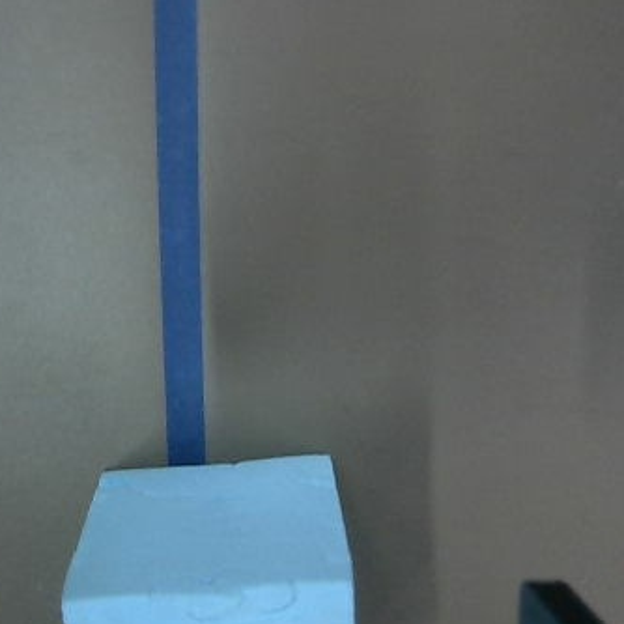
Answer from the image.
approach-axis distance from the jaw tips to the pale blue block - 2.2 cm
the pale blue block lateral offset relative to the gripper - 0.7 cm left
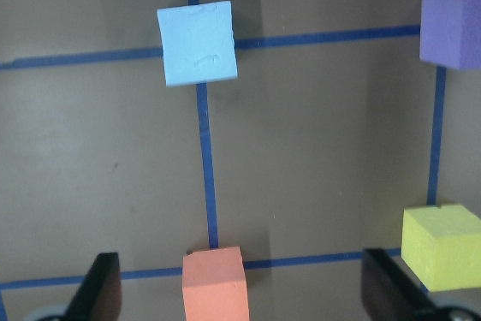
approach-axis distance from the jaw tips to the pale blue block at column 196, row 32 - 16.7 cm
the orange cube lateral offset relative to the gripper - 0.9 cm left
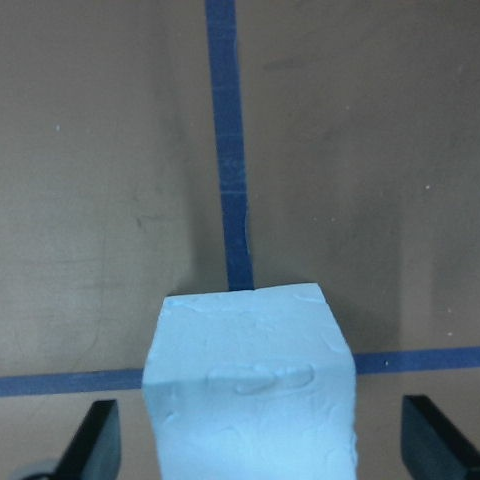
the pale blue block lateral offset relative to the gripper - 0.5 cm left
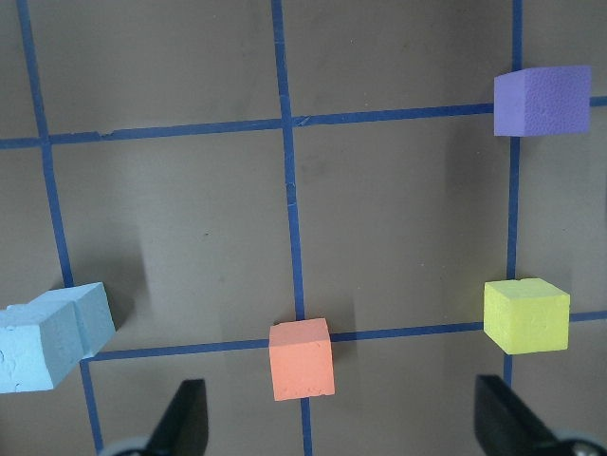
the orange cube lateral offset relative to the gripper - 1.8 cm left
